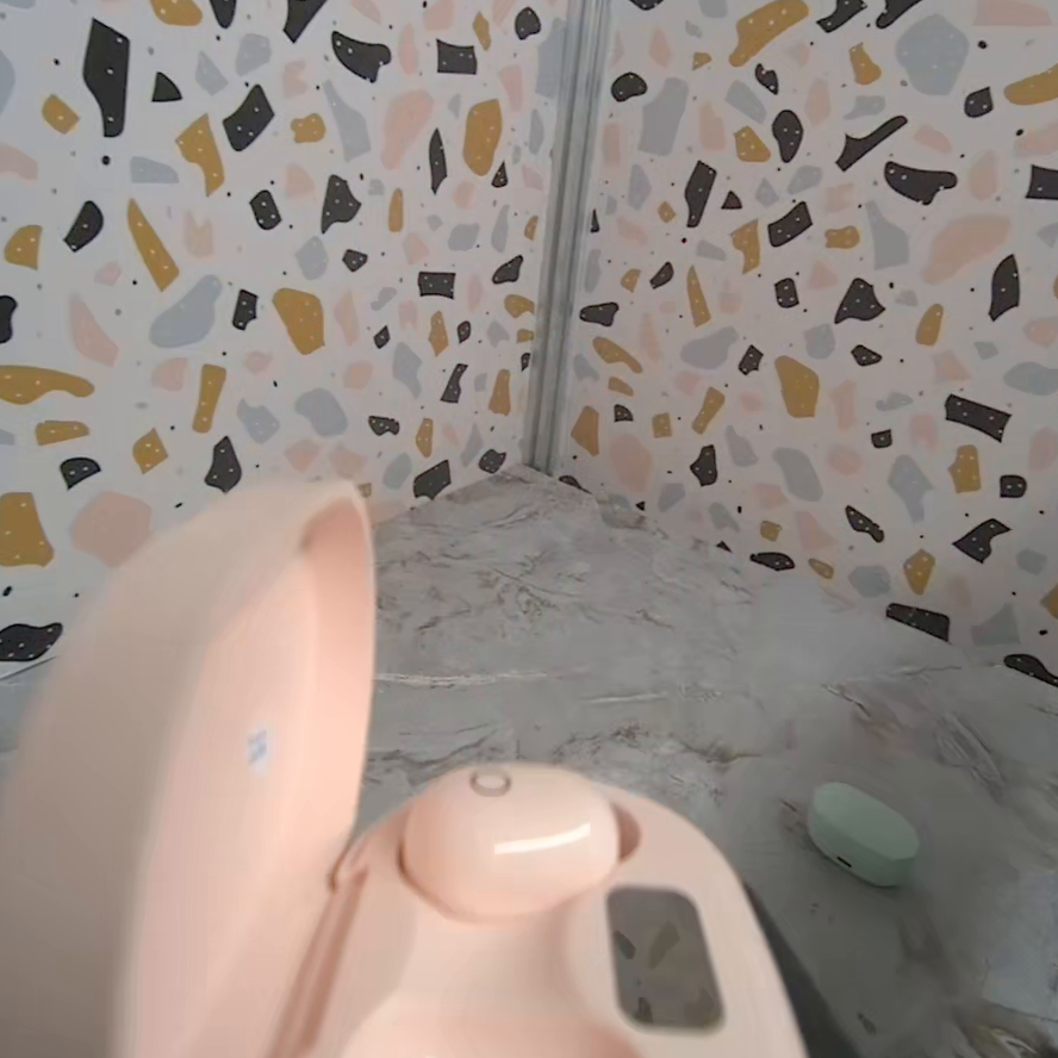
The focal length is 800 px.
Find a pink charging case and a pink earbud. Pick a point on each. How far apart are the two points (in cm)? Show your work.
Pink charging case: at (492, 977), depth ≈ 7.0 cm
Pink earbud: at (508, 834), depth ≈ 7.9 cm
Gap across the image ≈ 0.8 cm
Depth gap = 7.9 - 7.0 = 0.9 cm
Total distance = sqrt(gap across the image^2 + depth gap^2) = sqrt(0.8^2 + 0.9^2) = 1.2 cm
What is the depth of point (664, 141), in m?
0.811
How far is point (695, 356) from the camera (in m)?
0.850
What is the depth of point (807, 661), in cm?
63.6
